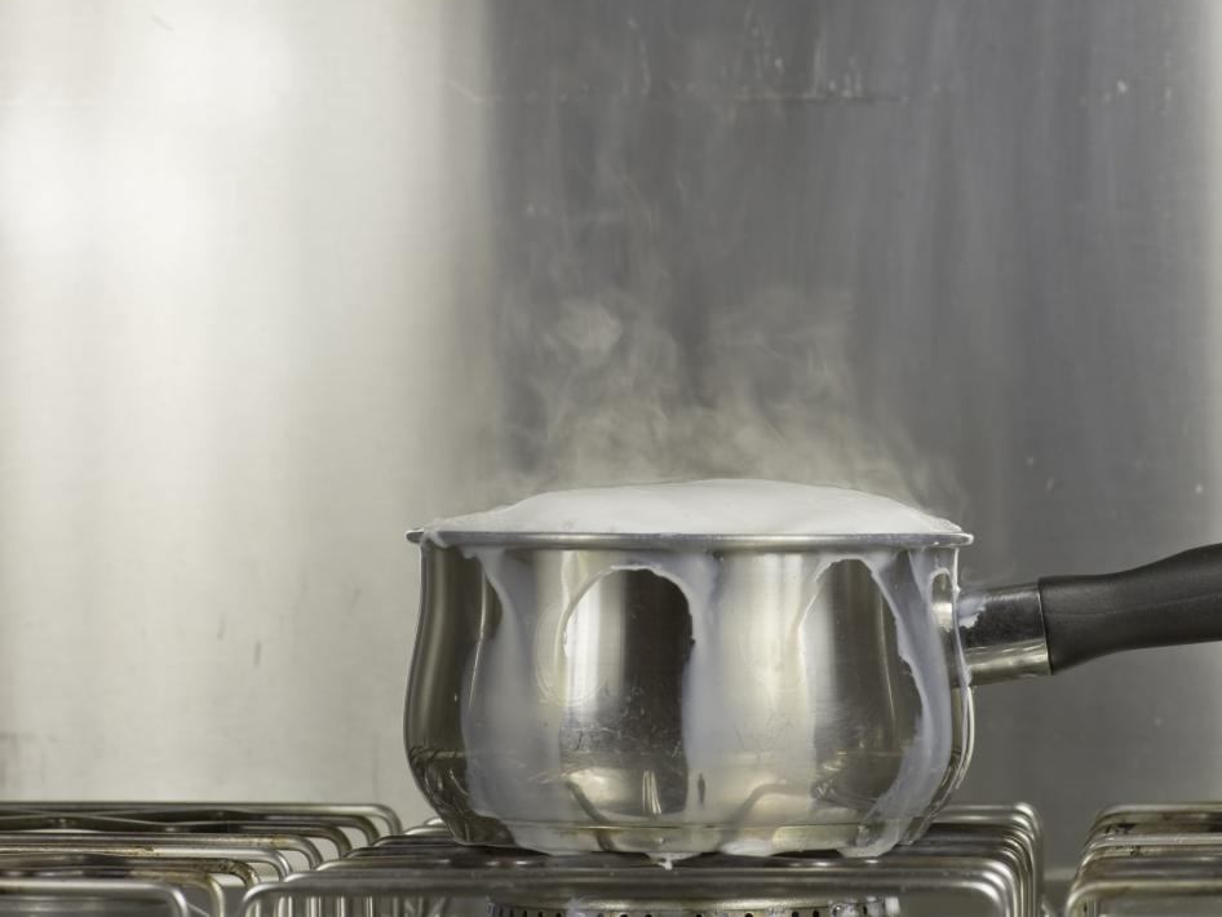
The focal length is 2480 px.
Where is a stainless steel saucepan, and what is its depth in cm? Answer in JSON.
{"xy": [815, 665], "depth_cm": 70.4}
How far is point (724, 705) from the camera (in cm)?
69.4
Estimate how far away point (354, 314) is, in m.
0.991
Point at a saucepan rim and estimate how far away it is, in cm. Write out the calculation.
Pixel: (690, 539)
Endpoints: (406, 534), (969, 539)
Span in the image = sqrt((969 - 406)**2 + (539 - 534)**2) = 563 px
Real span ~ 15.9 cm
Depth = focal length * real span / span in the image = 2480 * 15.9 / 563 = 70.0 cm
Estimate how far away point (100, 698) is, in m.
0.992
